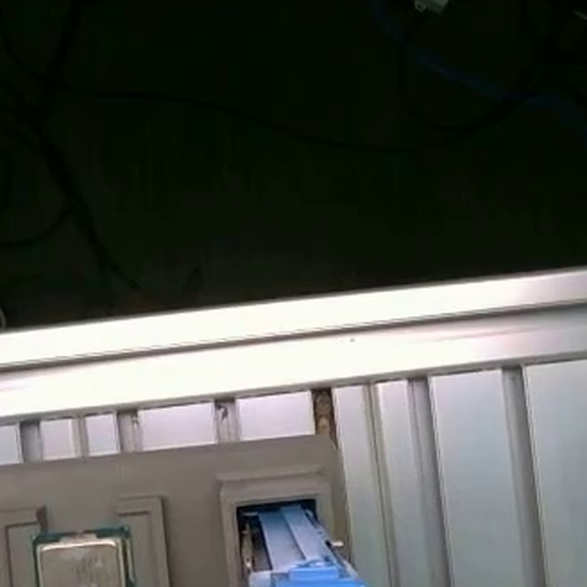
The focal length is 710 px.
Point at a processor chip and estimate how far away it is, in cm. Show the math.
Position in the image: (83, 566)
Edge pixels: (38, 584), (131, 575)
Span in the image = √((131 − 38)² + (584 − 575)²) = 93 px
Real span ≈ 3.5 cm
Depth = focal length × real span / span in the image = 710 × 3.5 / 93 = 26.7 cm
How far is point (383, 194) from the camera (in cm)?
113.5
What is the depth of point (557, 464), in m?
0.294
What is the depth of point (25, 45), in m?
1.116
